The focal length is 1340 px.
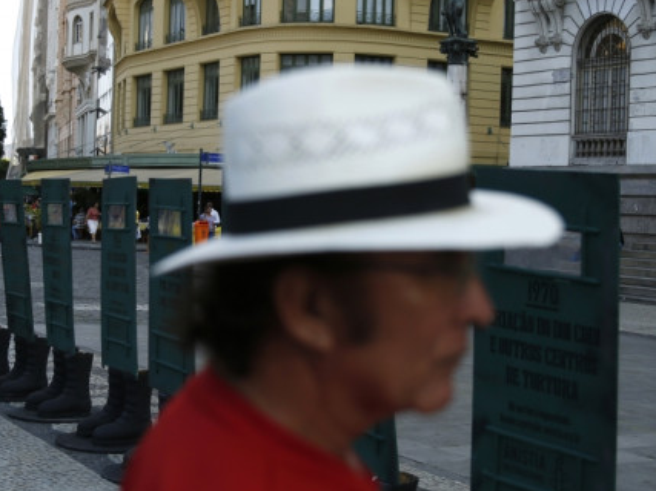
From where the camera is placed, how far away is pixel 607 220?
3961mm

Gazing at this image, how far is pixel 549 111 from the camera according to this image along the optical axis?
1241 inches

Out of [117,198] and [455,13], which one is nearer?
[117,198]

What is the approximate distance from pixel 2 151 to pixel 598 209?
78749 millimetres

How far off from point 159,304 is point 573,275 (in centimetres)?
345

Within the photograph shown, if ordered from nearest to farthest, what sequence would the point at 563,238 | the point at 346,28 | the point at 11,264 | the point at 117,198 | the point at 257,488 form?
1. the point at 257,488
2. the point at 563,238
3. the point at 117,198
4. the point at 11,264
5. the point at 346,28

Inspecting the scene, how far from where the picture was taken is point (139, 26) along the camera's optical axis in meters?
54.0

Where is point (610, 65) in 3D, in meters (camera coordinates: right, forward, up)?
(6.39, 30.06, 4.08)

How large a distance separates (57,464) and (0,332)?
342cm

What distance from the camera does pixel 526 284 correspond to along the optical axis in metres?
4.36

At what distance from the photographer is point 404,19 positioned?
4697 centimetres

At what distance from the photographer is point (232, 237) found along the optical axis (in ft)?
4.33

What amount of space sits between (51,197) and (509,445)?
4.99 m

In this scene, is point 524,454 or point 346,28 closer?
point 524,454

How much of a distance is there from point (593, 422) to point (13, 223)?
258 inches

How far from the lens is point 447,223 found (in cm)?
130

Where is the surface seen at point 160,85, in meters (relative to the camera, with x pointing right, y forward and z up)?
(-6.41, 51.64, 6.15)

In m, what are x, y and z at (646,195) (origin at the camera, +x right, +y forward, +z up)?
(6.26, 26.14, 0.98)

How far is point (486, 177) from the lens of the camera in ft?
14.8

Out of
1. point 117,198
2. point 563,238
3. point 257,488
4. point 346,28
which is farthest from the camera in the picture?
point 346,28

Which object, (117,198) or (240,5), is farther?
(240,5)

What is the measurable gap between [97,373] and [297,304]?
414 inches

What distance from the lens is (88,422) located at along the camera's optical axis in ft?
27.4
